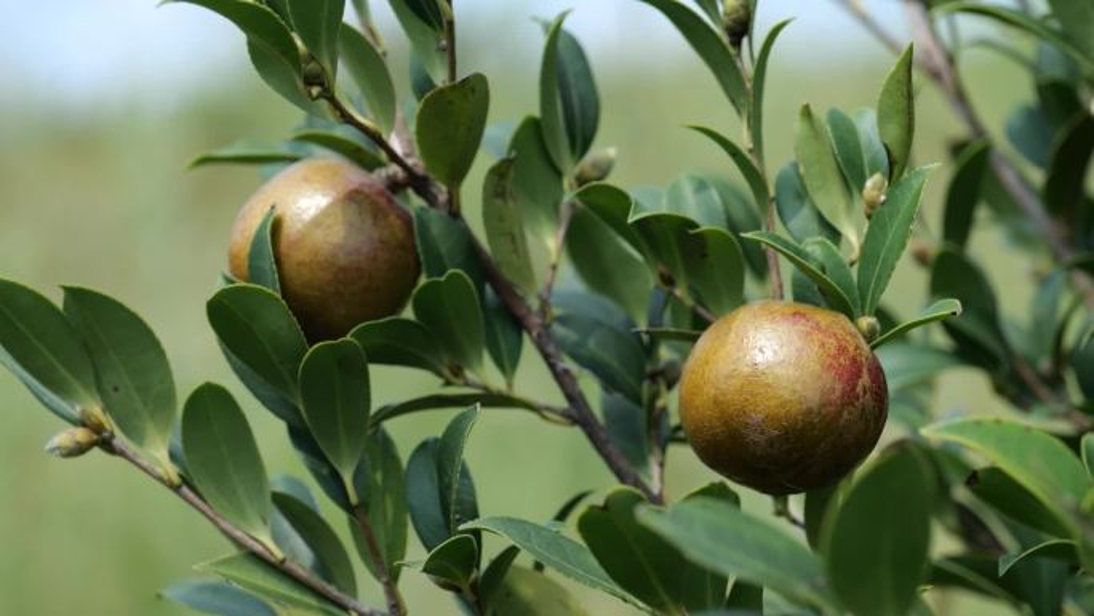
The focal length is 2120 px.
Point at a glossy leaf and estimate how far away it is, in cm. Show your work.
Location: (741, 548)
Edge pixels: (640, 509), (832, 600)
Span in the image = sqrt((832 - 640)**2 + (600 - 509)**2) = 212 px
Actual span ~ 3.5 cm
Depth = focal length * actual span / span in the image = 2120 * 3.5 / 212 = 35.0 cm
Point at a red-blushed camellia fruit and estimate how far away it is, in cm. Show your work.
Location: (782, 397)
Edge pixels: (680, 391), (888, 404)
Span in the image = sqrt((888 - 680)**2 + (404 - 391)**2) = 208 px
Actual span ~ 4.2 cm
Depth = focal length * actual span / span in the image = 2120 * 4.2 / 208 = 42.8 cm
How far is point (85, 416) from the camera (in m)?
0.49
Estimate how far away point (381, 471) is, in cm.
51.4
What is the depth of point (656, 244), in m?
0.51
